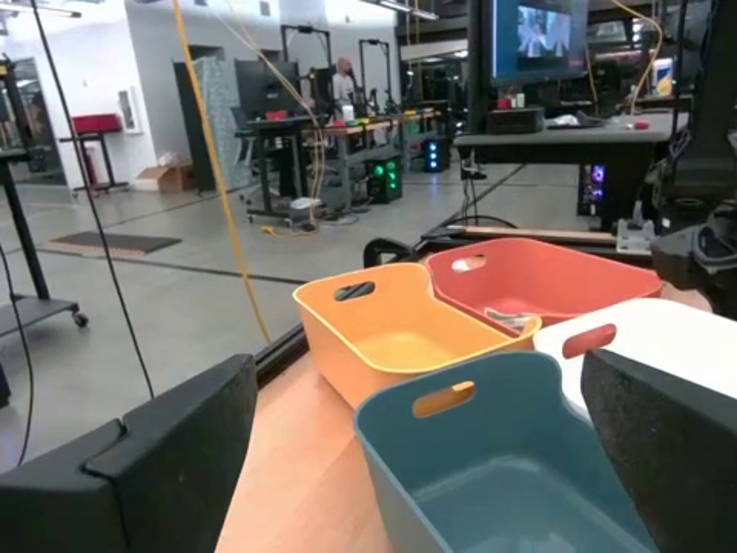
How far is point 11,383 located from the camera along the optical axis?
1893 millimetres

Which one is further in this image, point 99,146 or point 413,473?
point 99,146

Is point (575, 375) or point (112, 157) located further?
point (112, 157)

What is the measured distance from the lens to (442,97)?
4577 millimetres

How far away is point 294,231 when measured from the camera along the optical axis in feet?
11.231

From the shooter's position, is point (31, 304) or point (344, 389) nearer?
point (344, 389)

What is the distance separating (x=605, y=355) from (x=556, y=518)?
24.9 centimetres

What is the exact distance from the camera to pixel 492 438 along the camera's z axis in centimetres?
33.7

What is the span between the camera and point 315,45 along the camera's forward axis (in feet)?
15.077

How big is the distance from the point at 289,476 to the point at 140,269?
9.512ft

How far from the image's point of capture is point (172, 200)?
447.0 centimetres

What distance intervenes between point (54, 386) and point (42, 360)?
0.917 feet

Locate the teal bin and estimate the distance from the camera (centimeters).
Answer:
(498, 460), 34.0 centimeters

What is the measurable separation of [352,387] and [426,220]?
10.232 ft

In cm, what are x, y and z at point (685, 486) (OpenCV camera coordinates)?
(4.9, 3.2, 7.6)

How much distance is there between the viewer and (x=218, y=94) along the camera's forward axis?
13.126ft

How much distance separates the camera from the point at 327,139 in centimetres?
393.0

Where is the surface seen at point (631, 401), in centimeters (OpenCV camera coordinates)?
(4.7, 2.2, 8.8)
